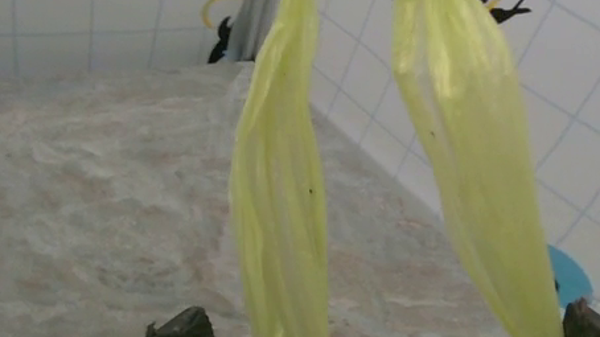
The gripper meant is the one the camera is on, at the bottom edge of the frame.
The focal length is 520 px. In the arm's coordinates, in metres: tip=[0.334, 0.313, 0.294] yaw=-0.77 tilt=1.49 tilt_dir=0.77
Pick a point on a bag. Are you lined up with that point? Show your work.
Bag: pixel (453, 68)
Where the gripper would land if lowered vertically: below the image
Gap right in the image ≈ -0.005 m
Gap up in the image ≈ 0.013 m
Image right, in the arm's axes = (cos(yaw), sin(yaw)) = (cos(-0.77), sin(-0.77)) = (0.718, -0.696)
Image up, in the arm's axes = (-sin(yaw), cos(yaw)) = (0.696, 0.718)
Move = gap right × image right + gap up × image up = -0.005 × (0.718, -0.696) + 0.013 × (0.696, 0.718) = (0.005, 0.013) m
Target = tip + move = (0.334, 0.313) + (0.005, 0.013) = (0.339, 0.326) m
Length of the move = √(0.005² + 0.013²) = 0.014 m
Lined up (within 0.02 m)? 0.014 < 0.02, so yes
